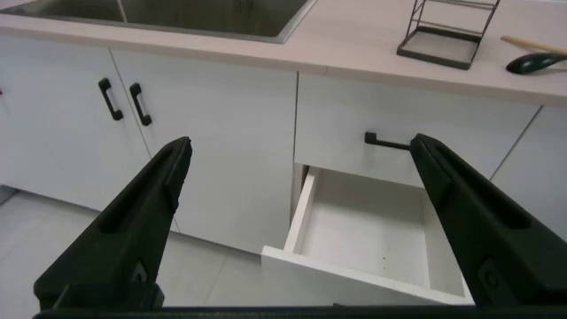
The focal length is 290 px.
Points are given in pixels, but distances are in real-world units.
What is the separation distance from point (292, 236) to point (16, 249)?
3.577 ft

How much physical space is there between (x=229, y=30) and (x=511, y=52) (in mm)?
714

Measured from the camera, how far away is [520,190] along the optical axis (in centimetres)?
52.8

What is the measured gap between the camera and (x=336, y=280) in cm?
46.3

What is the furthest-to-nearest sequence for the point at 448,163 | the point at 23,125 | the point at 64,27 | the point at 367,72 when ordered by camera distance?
the point at 23,125 → the point at 64,27 → the point at 367,72 → the point at 448,163

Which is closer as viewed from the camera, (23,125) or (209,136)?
(209,136)

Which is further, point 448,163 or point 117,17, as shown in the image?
point 117,17

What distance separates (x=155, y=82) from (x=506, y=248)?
630 mm

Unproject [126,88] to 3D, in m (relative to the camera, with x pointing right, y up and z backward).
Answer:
(-0.334, 0.166, -0.621)

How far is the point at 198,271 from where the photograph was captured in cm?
96.9

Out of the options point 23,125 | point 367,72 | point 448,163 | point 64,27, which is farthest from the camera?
point 23,125

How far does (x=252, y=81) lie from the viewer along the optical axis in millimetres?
525

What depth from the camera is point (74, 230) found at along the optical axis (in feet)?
3.536

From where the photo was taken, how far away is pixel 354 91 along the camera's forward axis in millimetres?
489

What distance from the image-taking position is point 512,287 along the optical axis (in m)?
0.076

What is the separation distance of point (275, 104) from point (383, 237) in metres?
0.409

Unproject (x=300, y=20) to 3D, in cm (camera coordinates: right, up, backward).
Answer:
(4.0, 31.7, -63.6)

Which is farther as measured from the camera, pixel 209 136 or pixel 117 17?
pixel 117 17

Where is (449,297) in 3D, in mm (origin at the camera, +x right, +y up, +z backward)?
(252, -198, -440)

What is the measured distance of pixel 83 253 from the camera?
2.91 inches

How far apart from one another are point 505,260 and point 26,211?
1509 mm

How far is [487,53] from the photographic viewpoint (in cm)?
51.0

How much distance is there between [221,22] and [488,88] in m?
0.751
